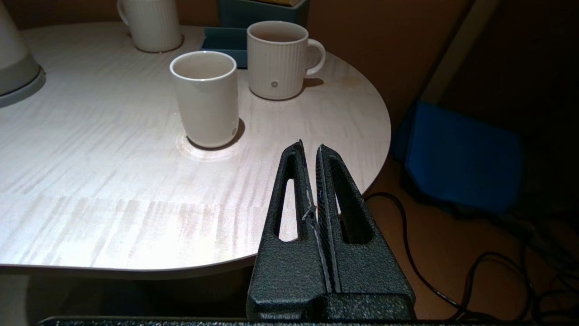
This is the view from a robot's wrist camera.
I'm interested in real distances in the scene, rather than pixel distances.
Q1. How far is the spot at pixel (80, 238) away from the spot at pixel (528, 180)? A rough figure will do. Write numbers in words.
A1. Ninety-two centimetres.

Q2. Tell me the distance from the viewpoint to the spot at pixel (274, 69). A rough figure will do. Write numbers in words.
A2. Forty-two centimetres.

Q3. Let me know the depth of the spot at pixel (80, 238). A rough figure will do. Write numbers in words.
A3. Twenty-eight centimetres.

Q4. What's the depth to the spot at pixel (76, 177)? A rough figure will do. Write numbers in words.
A4. Thirty-four centimetres.

